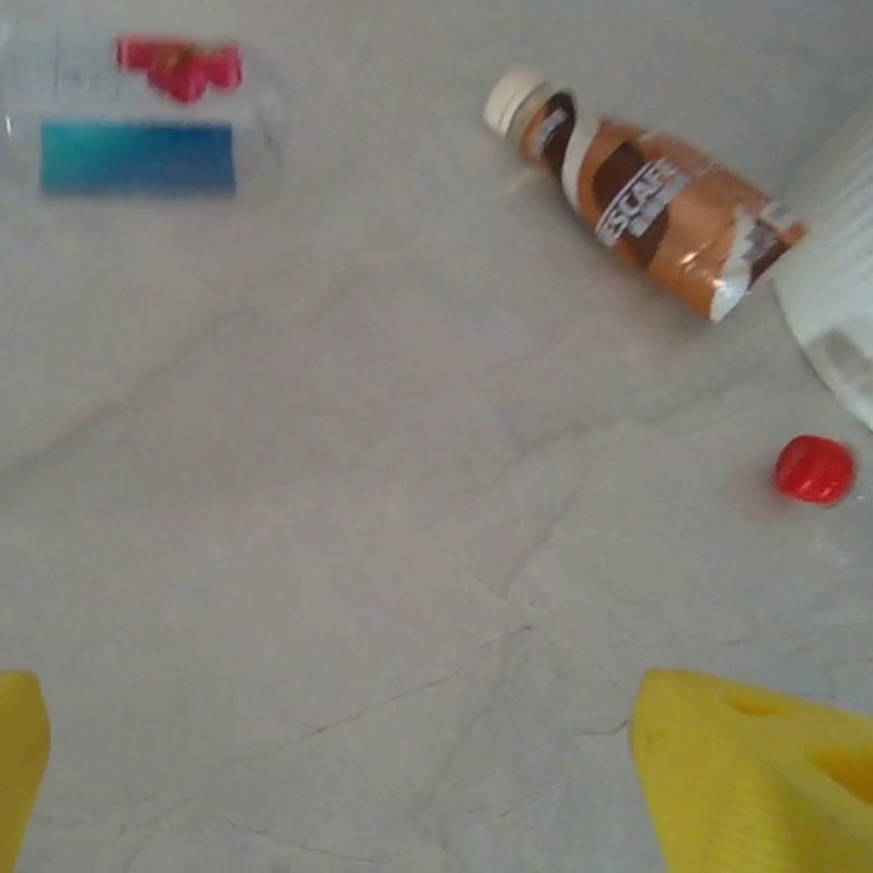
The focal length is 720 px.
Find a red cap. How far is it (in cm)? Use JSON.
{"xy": [813, 464], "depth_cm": 31.5}
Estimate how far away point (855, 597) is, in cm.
32.9
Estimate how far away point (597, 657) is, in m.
0.297
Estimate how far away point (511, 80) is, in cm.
36.4
